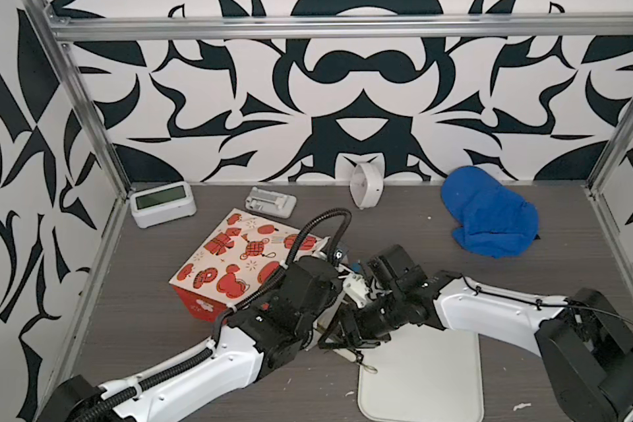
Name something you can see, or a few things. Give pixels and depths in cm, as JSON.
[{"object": "white digital clock", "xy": [149, 208], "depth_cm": 112.2}, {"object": "blue cap", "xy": [495, 219], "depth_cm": 114.7}]
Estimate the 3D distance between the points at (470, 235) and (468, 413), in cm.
37.4
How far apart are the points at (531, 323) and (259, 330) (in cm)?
31.5
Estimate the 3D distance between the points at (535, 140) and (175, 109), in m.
0.838
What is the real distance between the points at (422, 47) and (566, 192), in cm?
52.9
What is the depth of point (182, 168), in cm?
124.6
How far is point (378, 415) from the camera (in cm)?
86.2
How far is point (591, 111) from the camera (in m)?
1.132
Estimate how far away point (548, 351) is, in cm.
52.1
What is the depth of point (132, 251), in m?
1.144
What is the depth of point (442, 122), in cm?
115.0
